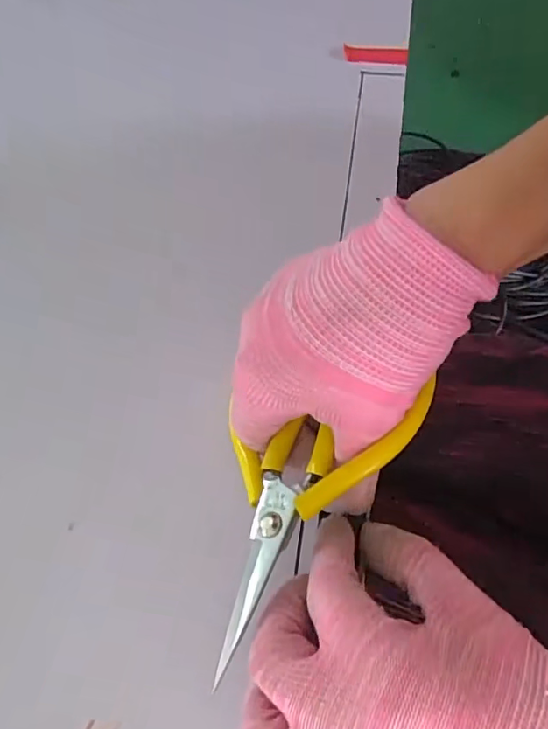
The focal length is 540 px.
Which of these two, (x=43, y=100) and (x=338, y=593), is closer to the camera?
(x=338, y=593)

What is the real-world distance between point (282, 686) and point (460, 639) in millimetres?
64

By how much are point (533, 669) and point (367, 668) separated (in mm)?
61

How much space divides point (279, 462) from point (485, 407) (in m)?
0.169

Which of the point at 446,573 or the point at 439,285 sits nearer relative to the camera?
the point at 439,285

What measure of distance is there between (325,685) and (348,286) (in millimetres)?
136

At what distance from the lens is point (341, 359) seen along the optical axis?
189 millimetres

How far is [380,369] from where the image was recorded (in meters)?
0.189

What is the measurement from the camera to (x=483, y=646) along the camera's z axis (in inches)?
7.14

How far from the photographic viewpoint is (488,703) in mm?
165

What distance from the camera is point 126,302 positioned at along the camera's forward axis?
0.503 meters

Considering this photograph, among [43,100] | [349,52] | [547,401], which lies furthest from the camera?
[43,100]

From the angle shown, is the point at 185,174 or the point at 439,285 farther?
the point at 185,174

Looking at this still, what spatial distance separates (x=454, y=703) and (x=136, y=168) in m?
0.448

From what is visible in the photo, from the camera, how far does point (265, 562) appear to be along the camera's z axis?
211mm

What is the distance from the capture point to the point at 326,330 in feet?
0.619

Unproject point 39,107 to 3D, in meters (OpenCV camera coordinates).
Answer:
(-0.189, -0.210, 0.455)

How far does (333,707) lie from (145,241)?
0.417m

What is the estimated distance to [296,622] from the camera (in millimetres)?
201

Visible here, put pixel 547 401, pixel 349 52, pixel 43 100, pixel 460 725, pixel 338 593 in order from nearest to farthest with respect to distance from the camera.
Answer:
pixel 460 725, pixel 338 593, pixel 547 401, pixel 349 52, pixel 43 100

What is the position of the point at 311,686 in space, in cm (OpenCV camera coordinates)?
(1.3, 11.0, 18.1)

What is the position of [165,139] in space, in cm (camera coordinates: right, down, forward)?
(-9.0, -19.0, 46.2)

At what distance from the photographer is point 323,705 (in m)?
0.177
